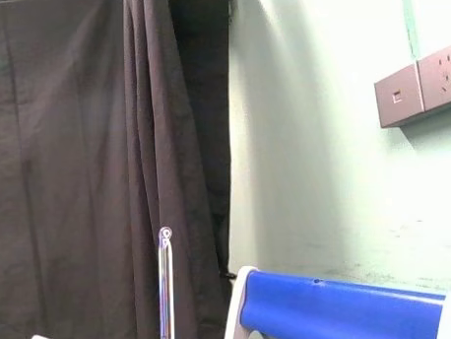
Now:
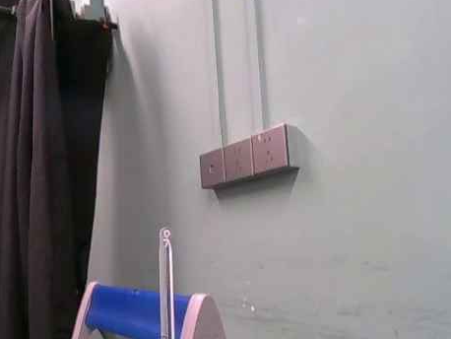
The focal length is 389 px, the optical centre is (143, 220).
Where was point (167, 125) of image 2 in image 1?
[317, 56]
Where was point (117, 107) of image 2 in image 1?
[246, 53]
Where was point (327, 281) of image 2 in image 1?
out of view
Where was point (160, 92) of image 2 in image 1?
[302, 16]
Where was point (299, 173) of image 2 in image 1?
out of view
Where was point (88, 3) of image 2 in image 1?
out of view
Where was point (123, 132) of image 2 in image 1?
[256, 80]
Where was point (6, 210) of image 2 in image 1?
[133, 187]
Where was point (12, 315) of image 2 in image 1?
[150, 303]
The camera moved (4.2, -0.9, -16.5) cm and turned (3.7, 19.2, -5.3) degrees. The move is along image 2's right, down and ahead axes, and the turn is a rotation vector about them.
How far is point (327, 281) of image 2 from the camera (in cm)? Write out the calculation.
Same point in image 1: out of view, so can't triangulate
Depth by eye ≈ 72.2 cm
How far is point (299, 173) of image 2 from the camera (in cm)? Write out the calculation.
Same point in image 1: out of view, so can't triangulate
Depth by eye ≈ 77.8 cm
